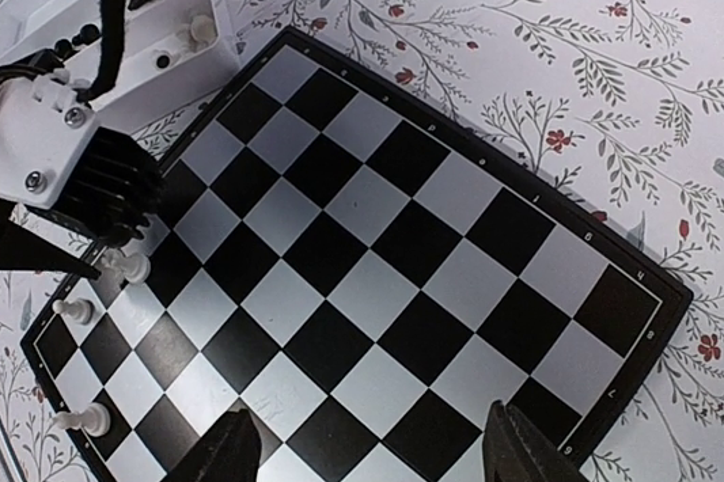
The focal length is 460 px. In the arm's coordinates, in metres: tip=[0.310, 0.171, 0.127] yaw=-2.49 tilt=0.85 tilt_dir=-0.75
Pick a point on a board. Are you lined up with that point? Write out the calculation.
Board: at (367, 279)
Going straight down, the gripper lands at: (413, 403)
Gap right in the image ≈ -0.019 m
Gap up in the image ≈ 0.058 m
Image right, in the arm's axes = (cos(yaw), sin(yaw)) = (cos(-2.49), sin(-2.49)) = (-0.795, -0.606)
Image up, in the arm's axes = (-sin(yaw), cos(yaw)) = (0.606, -0.795)
Move = gap right × image right + gap up × image up = -0.019 × (-0.795, -0.606) + 0.058 × (0.606, -0.795) = (0.050, -0.035) m
Goal = tip + move = (0.310, 0.171) + (0.050, -0.035) = (0.360, 0.136) m
Distance to move = √(0.050² + (-0.035)²) = 0.061 m
Lined up (within 0.02 m)? 0.061 ≥ 0.02, so no
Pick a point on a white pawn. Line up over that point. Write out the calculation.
White pawn: at (95, 421)
Going straight down, the gripper lands at: (413, 403)
Gap right in the image ≈ -0.169 m
Gap up in the image ≈ -0.020 m
Image right, in the arm's axes = (cos(yaw), sin(yaw)) = (cos(-2.49), sin(-2.49)) = (-0.795, -0.606)
Image up, in the arm's axes = (-sin(yaw), cos(yaw)) = (0.606, -0.795)
Move = gap right × image right + gap up × image up = -0.169 × (-0.795, -0.606) + (-0.020) × (0.606, -0.795) = (0.122, 0.118) m
Goal = tip + move = (0.310, 0.171) + (0.122, 0.118) = (0.432, 0.289) m
Distance to move = √(0.122² + 0.118²) = 0.170 m
Already lined up (within 0.02 m)? 0.170 ≥ 0.02, so no
